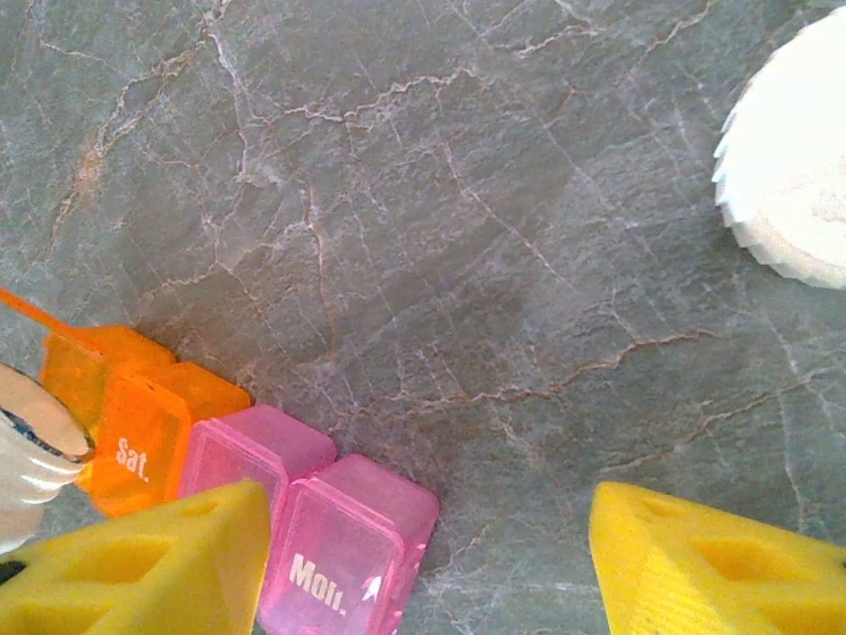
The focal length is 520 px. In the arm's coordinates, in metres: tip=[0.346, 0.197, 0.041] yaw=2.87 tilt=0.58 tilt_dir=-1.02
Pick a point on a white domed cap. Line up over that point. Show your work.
White domed cap: at (780, 177)
Going straight down, the gripper lands at: (476, 465)
Gap right in the picture ≈ 0.053 m
Gap up in the picture ≈ 0.056 m
Picture right, in the arm's axes = (cos(yaw), sin(yaw)) = (cos(2.87), sin(2.87)) = (-0.963, 0.268)
Picture up, in the arm's axes = (-sin(yaw), cos(yaw)) = (-0.268, -0.963)
Move = gap right × picture right + gap up × picture up = 0.053 × (-0.963, 0.268) + 0.056 × (-0.268, -0.963) = (-0.066, -0.040) m
Goal = tip + move = (0.346, 0.197) + (-0.066, -0.040) = (0.280, 0.157) m
Distance to move = √((-0.066)² + (-0.040)²) = 0.077 m
Lined up before the move (within 0.02 m)? 0.077 ≥ 0.02, so no
